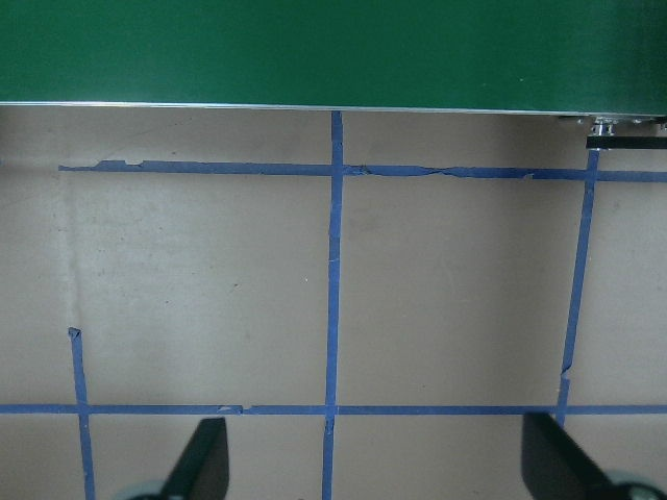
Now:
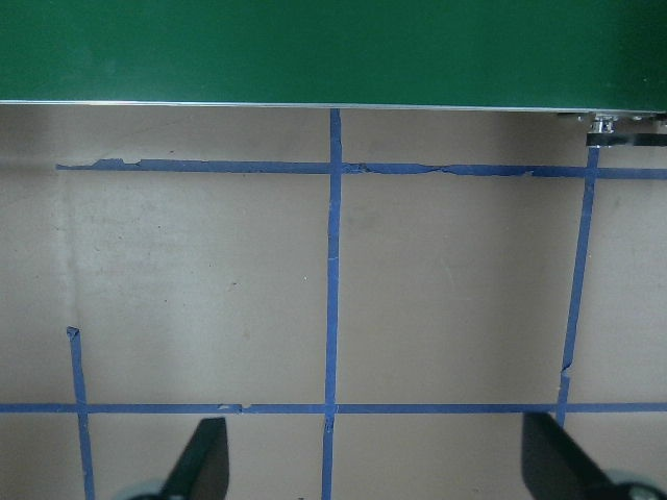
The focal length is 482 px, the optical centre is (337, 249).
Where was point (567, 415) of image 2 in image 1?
[567, 416]
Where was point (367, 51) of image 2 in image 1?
[368, 54]
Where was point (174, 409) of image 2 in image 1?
[175, 410]
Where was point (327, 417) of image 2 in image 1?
[328, 418]
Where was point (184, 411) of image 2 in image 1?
[185, 413]
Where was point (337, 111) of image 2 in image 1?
[338, 114]
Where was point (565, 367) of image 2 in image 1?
[565, 369]
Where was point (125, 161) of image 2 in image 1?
[127, 163]
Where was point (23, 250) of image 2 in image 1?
[25, 251]
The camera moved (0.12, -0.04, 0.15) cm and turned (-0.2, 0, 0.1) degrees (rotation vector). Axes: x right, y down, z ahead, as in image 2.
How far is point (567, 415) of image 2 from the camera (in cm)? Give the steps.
In image 1: (567, 416)
Lens distortion: small
Without the rotation = (567, 416) rotated by (0.2, 0, -0.1) degrees = (567, 414)
Disparity in y = 414 - 415 = -1 px, too small to triangulate
Depth ≈ 50.6 cm
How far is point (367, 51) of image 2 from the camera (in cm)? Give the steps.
In image 1: (368, 54)
Lens distortion: small
Without the rotation = (368, 54) rotated by (0.2, 0, -0.1) degrees = (368, 52)
Disparity in x = 368 - 367 = 1 px, too small to triangulate
Depth ≈ 35.7 cm
